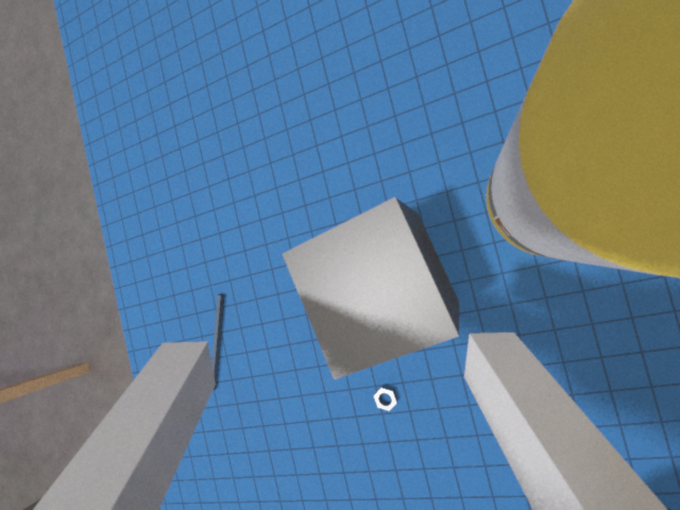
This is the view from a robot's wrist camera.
farther from camera: pixel (463, 408) than the bottle at (598, 142)? Answer in JSON.
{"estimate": true}
Is the distance from the camera to the block at (374, 289) smaller than the distance from the camera to the nut at (381, 402)? Answer in JSON.
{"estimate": true}
Does pixel (551, 347) or pixel (115, 396) sit farther from the camera? Answer in JSON.
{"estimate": "pixel (115, 396)"}
What distance separates the bottle at (598, 142) from the nut at (381, 402) (inches)? Answer in JSON.
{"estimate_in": 6.1}
Depth to pixel (496, 145), please. In inches, please. Answer in JSON.
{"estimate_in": 6.1}
